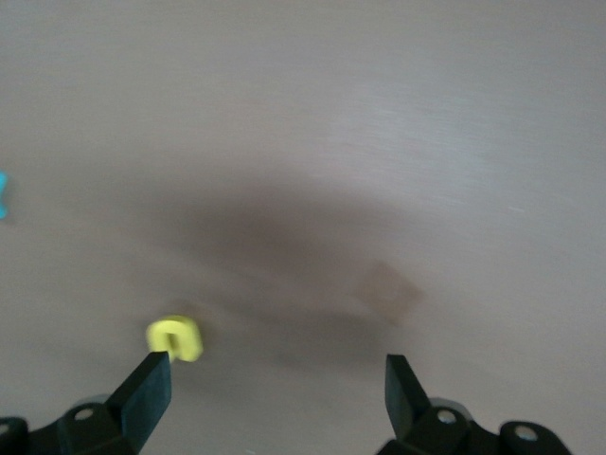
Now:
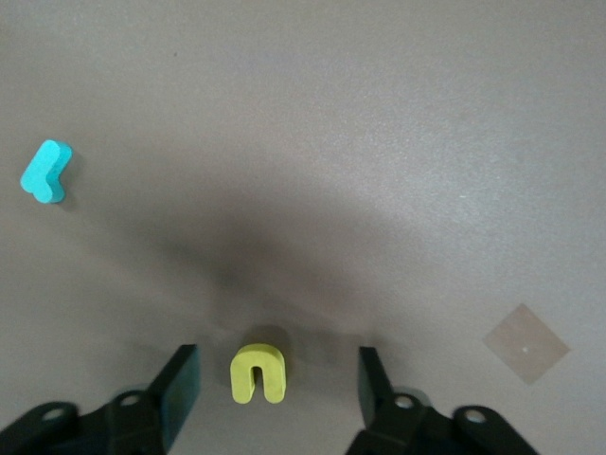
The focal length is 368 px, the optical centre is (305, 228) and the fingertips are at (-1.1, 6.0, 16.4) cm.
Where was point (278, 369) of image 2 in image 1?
[187, 333]
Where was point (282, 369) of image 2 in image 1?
[194, 334]
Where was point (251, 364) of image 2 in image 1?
[165, 331]
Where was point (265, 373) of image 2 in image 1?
[178, 338]
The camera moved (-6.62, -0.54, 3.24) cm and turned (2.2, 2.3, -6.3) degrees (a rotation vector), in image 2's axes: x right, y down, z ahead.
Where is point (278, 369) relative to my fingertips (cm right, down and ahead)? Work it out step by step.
Match in image 1: (187, 333)
Lens distortion: small
Without the rotation = (187, 333) rotated by (-2.2, -2.3, 6.3) degrees = (157, 335)
Parallax in x = 157 − 278 = -121 px
Pixels from centre = 157 − 305 = -148 px
Depth = (focal length × move right − pixels from centre × move ahead) / parallax = (368 × (-6.62) − (-148) × 3.24) / (-121) = (-2436.16 − (-479.52)) / (-121) = -1956.64 / (-121) = 16.2 cm
Right of the camera = (x − centre x) × depth / focal length = (278 − 305) × 16.2 / 368 = -1.2 cm
Down from the camera = (y − centre y) × depth / focal length = (369 − 228) × 16.2 / 368 = 6.2 cm
From the fingertips = (right, down, depth) − fingertips = (-1.2, 6.2, 16.2) − (-1.1, 6.0, 16.4) = (-0.1, 0.2, -0.2) cm
Between the fingers? yes
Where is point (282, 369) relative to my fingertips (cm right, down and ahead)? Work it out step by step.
Match in image 1: (194, 334)
Lens distortion: small
Without the rotation = (194, 334) rotated by (-2.2, -2.3, 6.3) degrees = (164, 337)
Parallax in x = 164 − 282 = -118 px
Pixels from centre = 164 − 305 = -141 px
Depth = (focal length × move right − pixels from centre × move ahead) / parallax = (368 × (-6.62) − (-141) × 3.24) / (-118) = (-2436.16 − (-456.84)) / (-118) = -1979.32 / (-118) = 16.8 cm
Right of the camera = (x − centre x) × depth / focal length = (282 − 305) × 16.8 / 368 = -1.1 cm
Down from the camera = (y − centre y) × depth / focal length = (369 − 228) × 16.8 / 368 = 6.4 cm
From the fingertips = (right, down, depth) − fingertips = (-1.1, 6.4, 16.8) − (-1.1, 6.0, 16.4) = (0.0, 0.4, 0.4) cm
Between the fingers? yes
